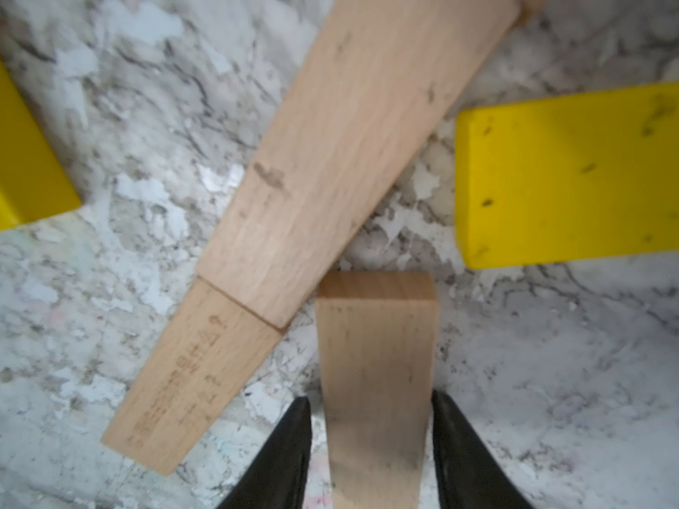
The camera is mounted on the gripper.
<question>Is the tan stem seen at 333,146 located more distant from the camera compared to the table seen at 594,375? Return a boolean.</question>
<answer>False</answer>
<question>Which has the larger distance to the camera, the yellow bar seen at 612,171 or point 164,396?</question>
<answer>Point 164,396, I'd say.</answer>
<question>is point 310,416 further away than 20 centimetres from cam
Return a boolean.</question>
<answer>False</answer>
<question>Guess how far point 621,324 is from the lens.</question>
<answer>7.4 centimetres or so.</answer>
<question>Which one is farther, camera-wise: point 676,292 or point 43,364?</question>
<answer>Point 43,364.</answer>
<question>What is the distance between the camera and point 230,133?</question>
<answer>Maybe 6.9 centimetres.</answer>
